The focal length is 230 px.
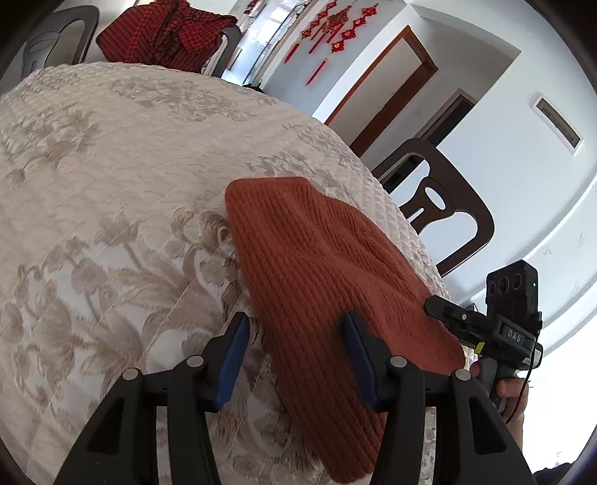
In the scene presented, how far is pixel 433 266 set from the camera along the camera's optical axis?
1.228ft

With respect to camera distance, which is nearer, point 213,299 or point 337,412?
point 337,412

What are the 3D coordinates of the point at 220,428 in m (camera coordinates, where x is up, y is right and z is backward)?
(-0.083, -0.036, -0.085)

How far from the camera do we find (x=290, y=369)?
10.8 centimetres

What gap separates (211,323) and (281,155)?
0.798 ft

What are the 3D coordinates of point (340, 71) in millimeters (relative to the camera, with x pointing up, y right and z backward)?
(1801, 443, -1663)

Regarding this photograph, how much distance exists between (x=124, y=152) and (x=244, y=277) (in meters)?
0.16

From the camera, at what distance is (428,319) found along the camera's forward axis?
167 millimetres

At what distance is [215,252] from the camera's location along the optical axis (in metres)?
0.15

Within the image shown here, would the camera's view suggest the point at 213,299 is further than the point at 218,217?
No

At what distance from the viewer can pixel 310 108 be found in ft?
6.58

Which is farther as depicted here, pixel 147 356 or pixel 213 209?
pixel 213 209

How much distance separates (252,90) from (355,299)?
1.809 ft

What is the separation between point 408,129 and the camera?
2.26m

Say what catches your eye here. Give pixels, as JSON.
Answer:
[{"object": "red checked garment", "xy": [161, 29]}, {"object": "desk", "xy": [93, 157]}]

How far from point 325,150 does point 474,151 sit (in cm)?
127.2

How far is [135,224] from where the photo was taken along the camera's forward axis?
122 mm

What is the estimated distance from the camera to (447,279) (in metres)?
1.20
